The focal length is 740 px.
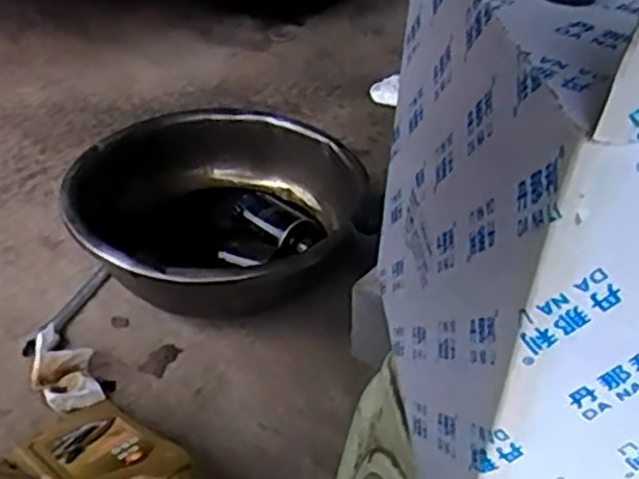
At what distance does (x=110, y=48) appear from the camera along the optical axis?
1.631 m

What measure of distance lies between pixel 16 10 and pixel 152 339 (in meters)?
1.211

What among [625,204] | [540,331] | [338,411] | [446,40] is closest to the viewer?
[625,204]

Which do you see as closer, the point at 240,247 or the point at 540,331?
the point at 540,331

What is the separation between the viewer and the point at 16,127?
1.294 m

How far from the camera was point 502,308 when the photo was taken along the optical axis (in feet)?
0.811

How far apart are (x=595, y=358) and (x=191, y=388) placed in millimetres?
678

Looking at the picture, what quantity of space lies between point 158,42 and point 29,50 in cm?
26.5

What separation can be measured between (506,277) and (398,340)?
20.0 cm

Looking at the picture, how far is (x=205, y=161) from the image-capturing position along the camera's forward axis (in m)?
1.107

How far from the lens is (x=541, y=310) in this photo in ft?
0.727

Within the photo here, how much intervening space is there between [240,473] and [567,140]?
653 mm

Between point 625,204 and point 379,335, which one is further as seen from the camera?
point 379,335

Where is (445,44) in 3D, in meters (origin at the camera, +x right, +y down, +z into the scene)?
(0.056, -0.086, 0.323)

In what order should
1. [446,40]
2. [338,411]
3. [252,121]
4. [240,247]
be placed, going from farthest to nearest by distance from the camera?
[252,121] > [240,247] > [338,411] > [446,40]

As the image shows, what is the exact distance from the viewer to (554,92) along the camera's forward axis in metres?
0.211

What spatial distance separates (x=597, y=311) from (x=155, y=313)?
776mm

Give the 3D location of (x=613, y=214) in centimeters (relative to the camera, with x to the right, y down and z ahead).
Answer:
(8.0, -0.7, 20.0)

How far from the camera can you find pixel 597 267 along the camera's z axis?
0.691 feet

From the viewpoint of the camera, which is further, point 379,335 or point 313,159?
point 313,159

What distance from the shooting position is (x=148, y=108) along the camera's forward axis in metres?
1.364

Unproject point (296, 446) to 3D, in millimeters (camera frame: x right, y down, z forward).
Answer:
(-24, 220, 786)

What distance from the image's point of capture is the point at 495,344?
257 mm
